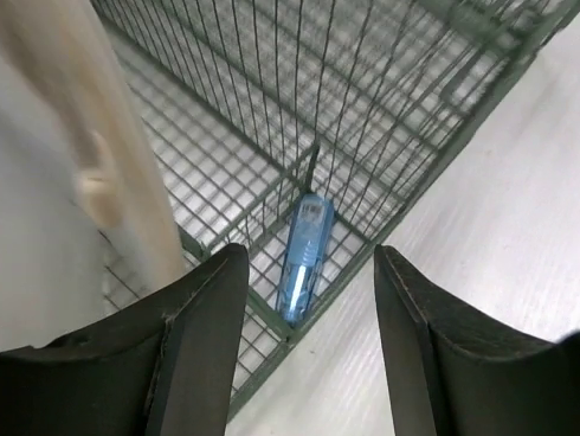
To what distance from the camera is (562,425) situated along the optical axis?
0.122 ft

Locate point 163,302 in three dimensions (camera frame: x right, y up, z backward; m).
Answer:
(-0.026, -0.017, -0.098)

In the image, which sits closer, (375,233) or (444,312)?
(444,312)

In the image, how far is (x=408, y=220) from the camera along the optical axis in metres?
0.323

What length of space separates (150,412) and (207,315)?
32 mm

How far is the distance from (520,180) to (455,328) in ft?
0.967

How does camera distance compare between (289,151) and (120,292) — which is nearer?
(120,292)

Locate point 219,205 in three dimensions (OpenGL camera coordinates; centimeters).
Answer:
(-4.8, 0.9, -32.5)

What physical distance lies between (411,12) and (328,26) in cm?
7.1

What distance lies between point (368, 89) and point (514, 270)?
171mm

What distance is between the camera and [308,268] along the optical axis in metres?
0.298

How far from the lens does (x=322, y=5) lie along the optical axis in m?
0.373

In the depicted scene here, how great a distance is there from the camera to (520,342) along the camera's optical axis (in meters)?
0.067

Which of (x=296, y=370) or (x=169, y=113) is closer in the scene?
(x=296, y=370)

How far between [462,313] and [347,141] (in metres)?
0.262

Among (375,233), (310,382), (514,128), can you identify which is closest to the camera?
(310,382)

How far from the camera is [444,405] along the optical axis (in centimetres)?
6.2

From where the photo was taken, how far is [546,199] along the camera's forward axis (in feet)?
1.071

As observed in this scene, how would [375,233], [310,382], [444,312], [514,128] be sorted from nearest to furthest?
1. [444,312]
2. [310,382]
3. [375,233]
4. [514,128]

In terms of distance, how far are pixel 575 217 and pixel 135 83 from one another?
0.341 metres

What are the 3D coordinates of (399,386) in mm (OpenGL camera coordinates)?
(23, -36, -98)

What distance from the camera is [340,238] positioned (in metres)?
0.317

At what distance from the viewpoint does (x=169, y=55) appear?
359 millimetres
